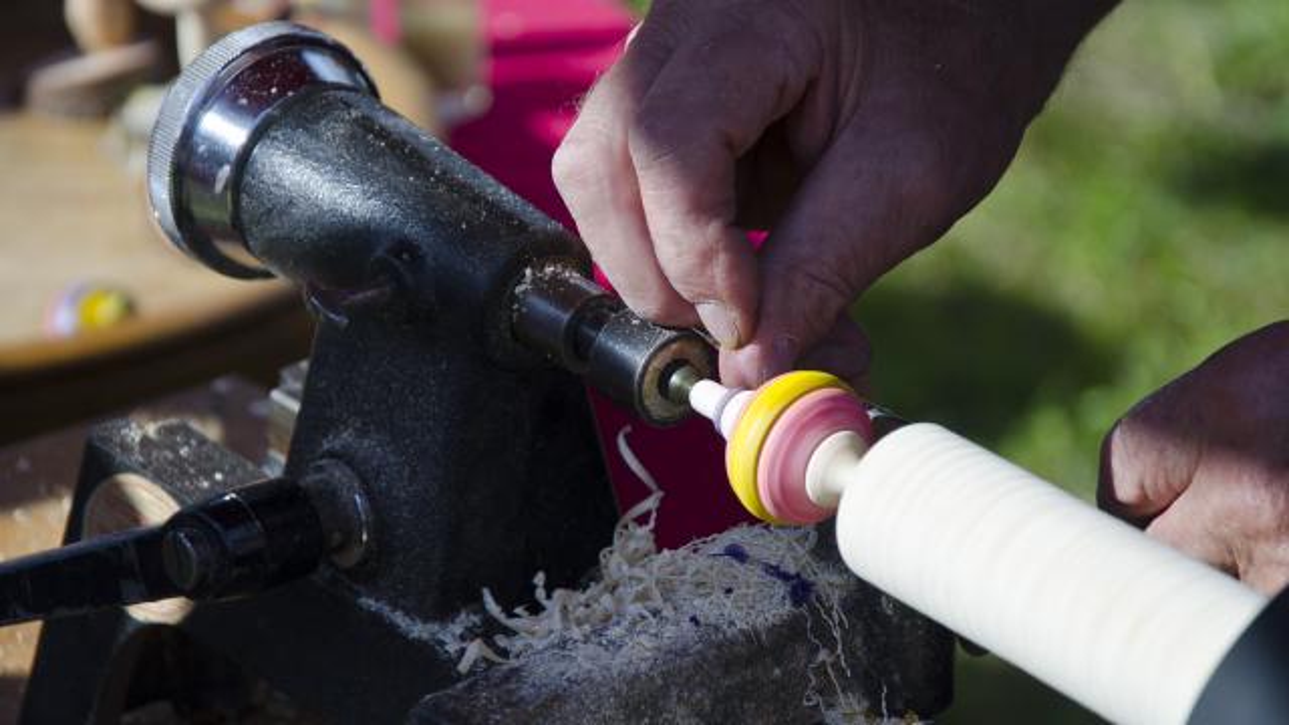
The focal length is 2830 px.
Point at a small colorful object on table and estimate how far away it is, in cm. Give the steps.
Pixel: (87, 309)
Endpoints: (45, 321), (133, 299)
Apparent span = √((133 − 45)² + (321 − 299)²) = 91 px
Real span ≈ 3.5 cm
Distance from the camera = focal length × real span ÷ apparent span = 2830 × 3.5 ÷ 91 = 108.8 cm
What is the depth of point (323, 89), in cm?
75.4
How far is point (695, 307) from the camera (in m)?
0.69
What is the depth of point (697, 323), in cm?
70.1
